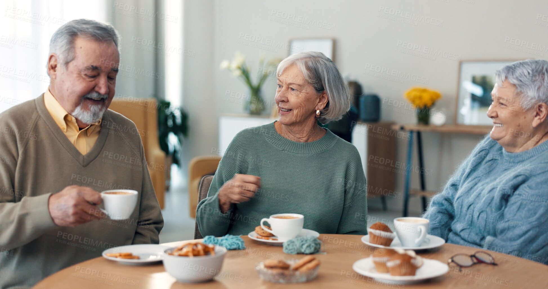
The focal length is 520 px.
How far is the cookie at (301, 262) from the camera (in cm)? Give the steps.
Edge pixels: (291, 269), (313, 256)
Real size ≈ 5.5 cm
Size in the image = √((313 - 291)² + (269 - 256)²) = 26 px
Depth = focal length · real size / size in the image = 520 · 5.5 / 26 = 110.0 cm
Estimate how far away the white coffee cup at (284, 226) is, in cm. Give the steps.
Edge pixels: (260, 224), (303, 224)
Real size ≈ 11.5 cm
Size in the image = 303 - 260 = 43 px
Depth = focal length · real size / size in the image = 520 · 11.5 / 43 = 139.1 cm
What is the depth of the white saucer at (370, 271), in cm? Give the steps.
Edge pixels: (352, 268), (448, 270)
Real size ≈ 21.0 cm
Size in the image = √((448 - 352)² + (270 - 268)²) = 96 px
Depth = focal length · real size / size in the image = 520 · 21.0 / 96 = 113.8 cm
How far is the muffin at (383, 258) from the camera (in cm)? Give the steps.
Edge pixels: (372, 253), (396, 253)
Real size ≈ 5.1 cm
Size in the image = 396 - 372 = 24 px
Depth = focal length · real size / size in the image = 520 · 5.1 / 24 = 110.5 cm
